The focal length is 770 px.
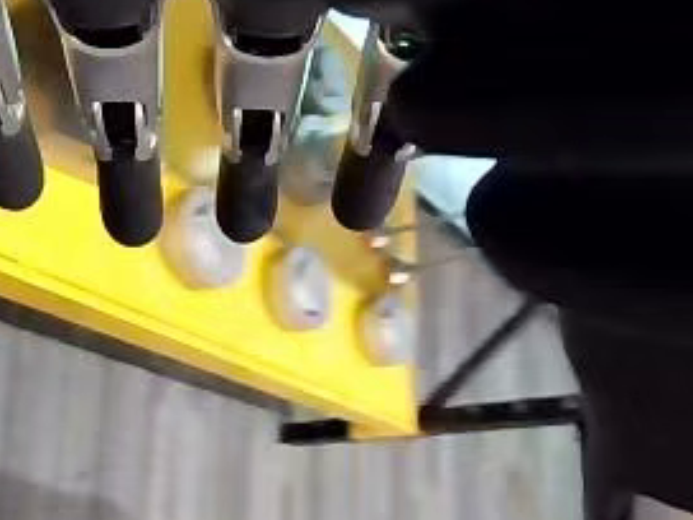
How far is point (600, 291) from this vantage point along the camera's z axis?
66mm

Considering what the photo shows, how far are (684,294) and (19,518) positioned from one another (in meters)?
0.75

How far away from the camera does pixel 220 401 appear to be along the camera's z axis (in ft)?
3.19

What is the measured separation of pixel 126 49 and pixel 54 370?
2.262ft

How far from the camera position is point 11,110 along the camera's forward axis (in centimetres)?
14.6

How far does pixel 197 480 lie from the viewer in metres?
0.91

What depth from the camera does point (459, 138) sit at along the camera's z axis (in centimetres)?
7.1

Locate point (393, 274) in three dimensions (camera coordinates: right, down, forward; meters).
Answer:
(0.053, 0.019, 0.940)

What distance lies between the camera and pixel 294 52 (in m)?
0.14

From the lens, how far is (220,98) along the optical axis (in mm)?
152

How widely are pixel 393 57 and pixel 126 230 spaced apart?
0.09 metres

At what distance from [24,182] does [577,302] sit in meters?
0.13

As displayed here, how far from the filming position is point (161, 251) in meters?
0.63

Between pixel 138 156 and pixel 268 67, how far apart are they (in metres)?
0.04

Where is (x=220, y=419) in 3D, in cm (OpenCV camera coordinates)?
(-16.4, 20.5, 96.5)

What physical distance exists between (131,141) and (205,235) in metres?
0.49

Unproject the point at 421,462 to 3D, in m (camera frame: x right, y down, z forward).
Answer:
(0.136, 0.381, 1.429)

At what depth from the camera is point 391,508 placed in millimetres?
1293
